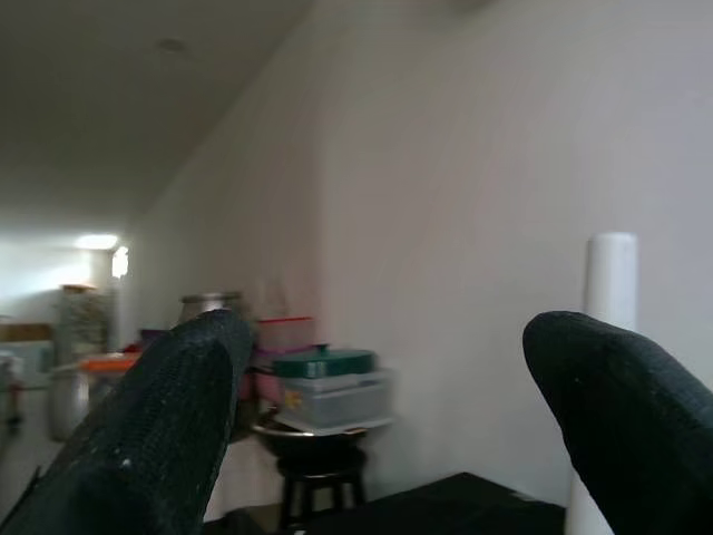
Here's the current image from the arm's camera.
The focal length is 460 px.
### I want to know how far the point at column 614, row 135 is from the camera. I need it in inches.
approx. 33.2 in

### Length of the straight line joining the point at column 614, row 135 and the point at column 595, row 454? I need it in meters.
approx. 0.924 m

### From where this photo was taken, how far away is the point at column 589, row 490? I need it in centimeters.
approx. 8.1 cm

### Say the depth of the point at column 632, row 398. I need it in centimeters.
approx. 6.9 cm

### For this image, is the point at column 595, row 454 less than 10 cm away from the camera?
yep

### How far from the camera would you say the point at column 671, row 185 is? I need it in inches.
approx. 31.1 in

